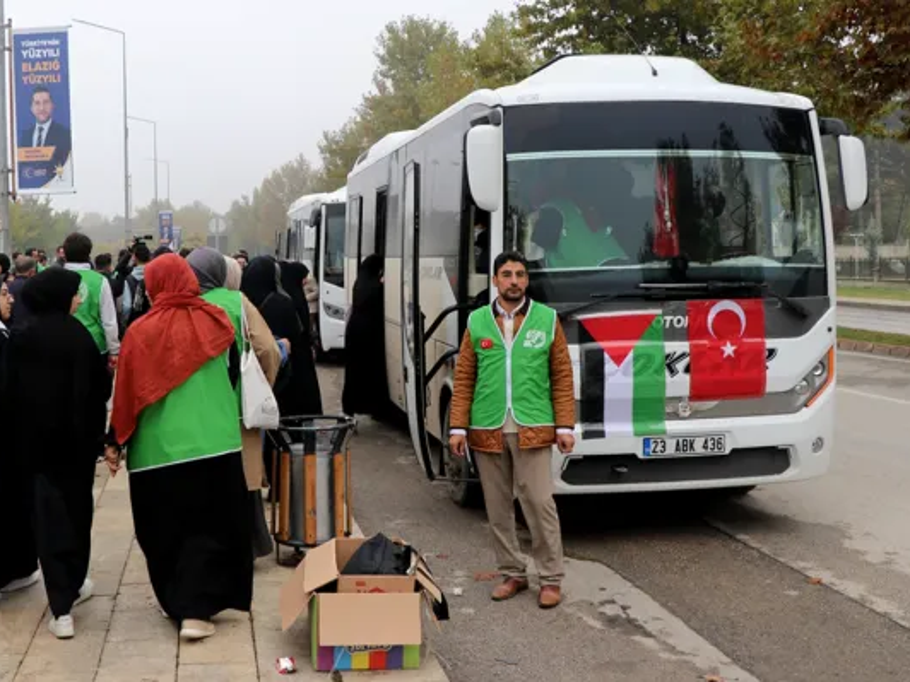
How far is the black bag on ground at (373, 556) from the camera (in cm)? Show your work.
Opposite edges: (344, 564), (412, 564)
Real size: about 30.6 cm
Apparent size = 412 - 344 = 68 px
Focal length: about 1230 px
Distance from the camera = focal length * real size / apparent size = 1230 * 30.6 / 68 = 553.5 cm
